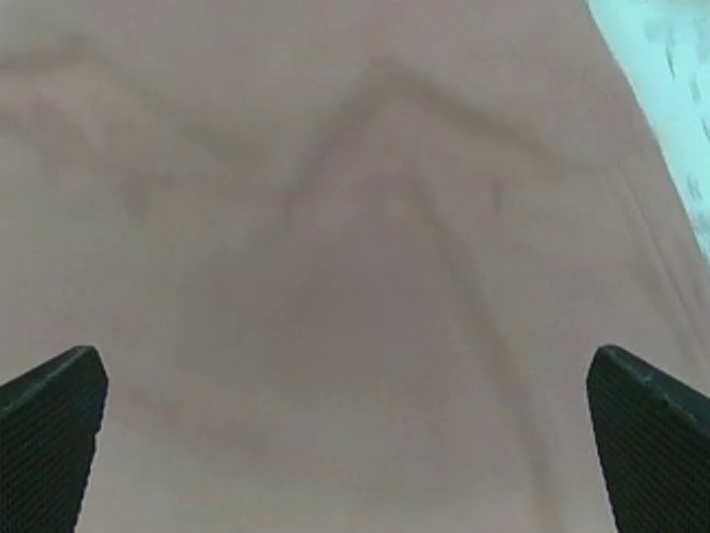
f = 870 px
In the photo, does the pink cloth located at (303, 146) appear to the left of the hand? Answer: Yes
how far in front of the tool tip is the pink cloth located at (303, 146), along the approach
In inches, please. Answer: 4.7 in
